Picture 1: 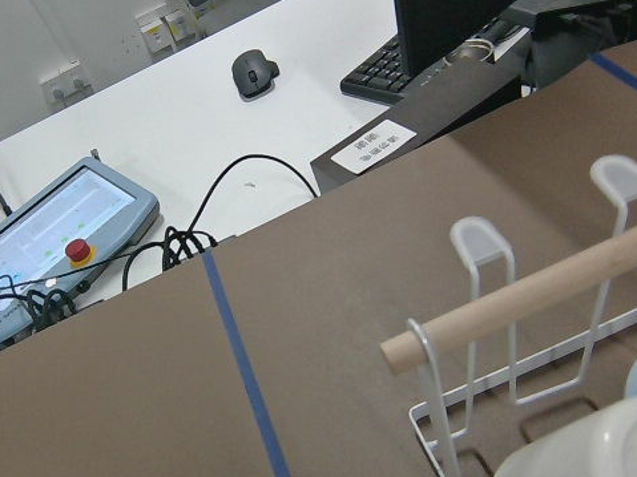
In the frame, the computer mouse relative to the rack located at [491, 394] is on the left.
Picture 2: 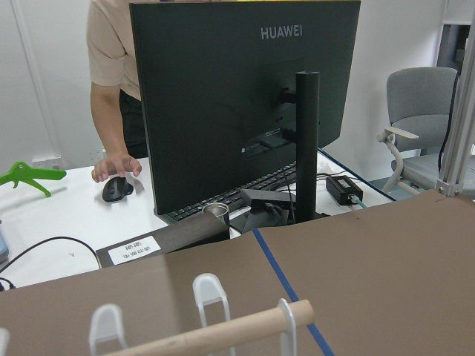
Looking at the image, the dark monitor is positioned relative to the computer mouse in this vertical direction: up.
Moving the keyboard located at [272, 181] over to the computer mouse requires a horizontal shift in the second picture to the left.
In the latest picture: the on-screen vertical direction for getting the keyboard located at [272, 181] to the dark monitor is up
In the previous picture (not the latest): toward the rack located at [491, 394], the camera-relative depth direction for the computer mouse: closer
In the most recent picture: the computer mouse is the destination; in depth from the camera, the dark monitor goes farther
